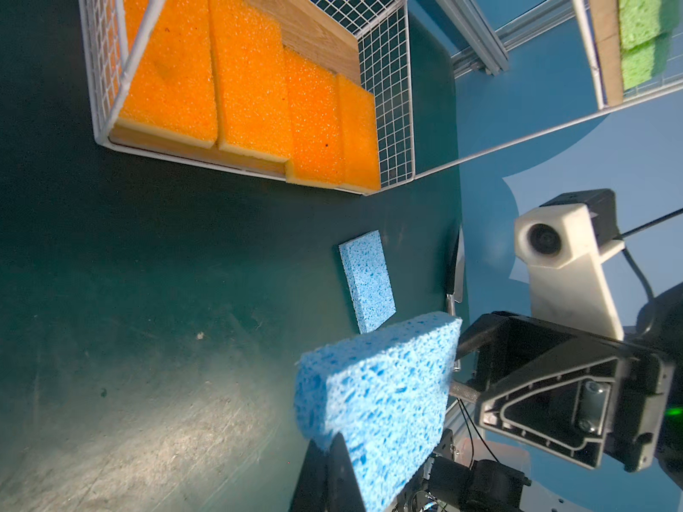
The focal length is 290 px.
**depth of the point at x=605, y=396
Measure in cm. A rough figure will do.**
Roughly 15 cm.

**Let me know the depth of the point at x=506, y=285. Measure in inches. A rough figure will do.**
Roughly 27 in.

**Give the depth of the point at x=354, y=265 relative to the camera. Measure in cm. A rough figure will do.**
About 37 cm from the camera.

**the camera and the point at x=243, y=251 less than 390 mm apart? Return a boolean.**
true

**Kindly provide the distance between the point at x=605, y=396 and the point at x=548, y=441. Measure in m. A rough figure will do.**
Looks like 0.04 m.

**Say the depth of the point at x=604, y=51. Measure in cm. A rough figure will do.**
It's roughly 16 cm from the lens.

